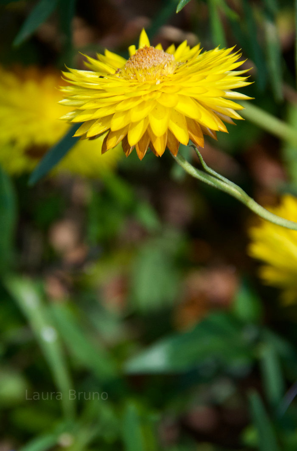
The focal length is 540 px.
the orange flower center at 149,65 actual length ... 16 mm.
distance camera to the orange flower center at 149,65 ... 145 mm.
